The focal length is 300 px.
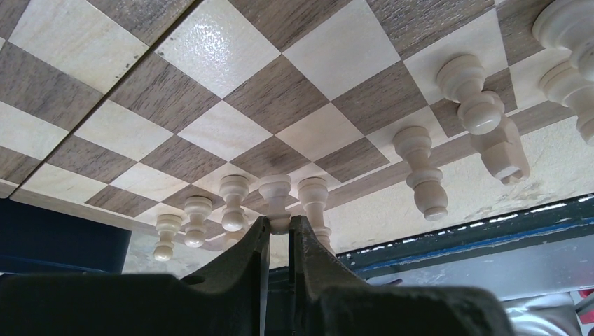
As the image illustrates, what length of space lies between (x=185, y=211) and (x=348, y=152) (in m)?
0.101

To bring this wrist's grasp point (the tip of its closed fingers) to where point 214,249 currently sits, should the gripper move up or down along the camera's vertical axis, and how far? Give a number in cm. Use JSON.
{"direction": "down", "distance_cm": 4.2}

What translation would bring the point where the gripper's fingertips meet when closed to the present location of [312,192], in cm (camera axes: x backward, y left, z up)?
(-1.8, -1.4, 1.3)

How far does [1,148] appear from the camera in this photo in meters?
0.130

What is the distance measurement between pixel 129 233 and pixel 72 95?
5.83 inches

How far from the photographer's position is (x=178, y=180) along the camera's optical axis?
0.530 feet

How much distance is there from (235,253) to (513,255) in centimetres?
43.9

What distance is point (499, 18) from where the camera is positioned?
0.314 ft

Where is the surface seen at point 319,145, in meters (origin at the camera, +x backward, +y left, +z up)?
(-0.145, -0.009, 0.012)

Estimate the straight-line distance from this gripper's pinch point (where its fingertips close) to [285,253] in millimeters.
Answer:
222

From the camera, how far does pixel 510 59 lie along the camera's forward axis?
0.110 m

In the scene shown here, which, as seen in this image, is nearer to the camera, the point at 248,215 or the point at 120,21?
the point at 120,21

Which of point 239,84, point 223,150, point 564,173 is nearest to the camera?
point 239,84

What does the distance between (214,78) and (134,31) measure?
0.027 m

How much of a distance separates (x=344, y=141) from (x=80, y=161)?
126 millimetres

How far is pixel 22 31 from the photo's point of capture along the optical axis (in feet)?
0.291

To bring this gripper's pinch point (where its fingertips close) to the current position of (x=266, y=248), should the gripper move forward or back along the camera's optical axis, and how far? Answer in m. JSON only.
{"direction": "back", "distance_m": 0.041}

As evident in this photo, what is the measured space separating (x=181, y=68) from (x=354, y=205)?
0.191 m

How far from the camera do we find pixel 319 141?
0.467 ft

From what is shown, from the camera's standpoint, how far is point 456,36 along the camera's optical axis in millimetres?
100

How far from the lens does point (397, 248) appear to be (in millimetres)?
359

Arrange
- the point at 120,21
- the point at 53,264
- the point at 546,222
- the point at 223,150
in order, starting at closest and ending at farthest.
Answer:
the point at 120,21 → the point at 223,150 → the point at 53,264 → the point at 546,222

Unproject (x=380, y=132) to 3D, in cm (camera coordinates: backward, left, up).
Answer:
(-14.0, -3.7, 1.8)

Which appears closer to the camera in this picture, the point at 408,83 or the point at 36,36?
the point at 36,36

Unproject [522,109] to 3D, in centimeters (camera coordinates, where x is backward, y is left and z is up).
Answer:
(-13.3, -9.9, 2.8)

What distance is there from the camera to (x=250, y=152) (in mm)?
145

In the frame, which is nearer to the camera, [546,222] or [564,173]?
[564,173]
